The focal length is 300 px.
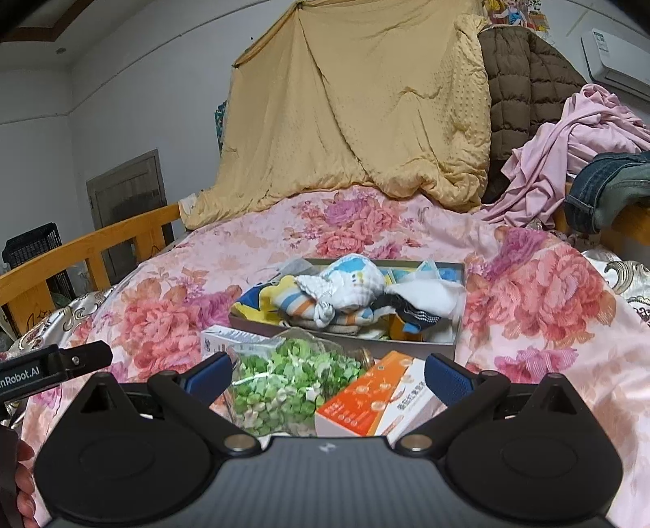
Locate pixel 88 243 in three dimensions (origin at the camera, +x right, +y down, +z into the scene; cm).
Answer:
(-61.0, -9.7, 58.1)

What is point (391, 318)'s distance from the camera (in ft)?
1.293

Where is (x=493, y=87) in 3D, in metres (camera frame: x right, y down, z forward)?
(0.496, -0.588, 0.666)

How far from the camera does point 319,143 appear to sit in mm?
1052

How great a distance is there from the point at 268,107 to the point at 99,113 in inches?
61.55

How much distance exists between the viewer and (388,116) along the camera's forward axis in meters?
1.021

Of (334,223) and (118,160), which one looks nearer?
(334,223)

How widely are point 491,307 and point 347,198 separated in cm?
63.8

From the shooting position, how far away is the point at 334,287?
1.343 feet

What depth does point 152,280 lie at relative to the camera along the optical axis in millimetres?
532

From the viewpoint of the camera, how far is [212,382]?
107 millimetres

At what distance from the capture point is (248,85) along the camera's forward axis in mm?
1225

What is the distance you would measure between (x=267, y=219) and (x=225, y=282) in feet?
1.209

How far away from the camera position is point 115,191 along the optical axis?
5.715 ft

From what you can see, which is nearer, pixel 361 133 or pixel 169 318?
pixel 169 318

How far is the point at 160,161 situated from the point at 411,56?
1539 millimetres

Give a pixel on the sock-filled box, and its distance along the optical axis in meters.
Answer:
[457,325], 0.353 meters

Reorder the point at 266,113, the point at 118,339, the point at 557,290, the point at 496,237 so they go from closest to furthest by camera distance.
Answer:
1. the point at 557,290
2. the point at 118,339
3. the point at 496,237
4. the point at 266,113
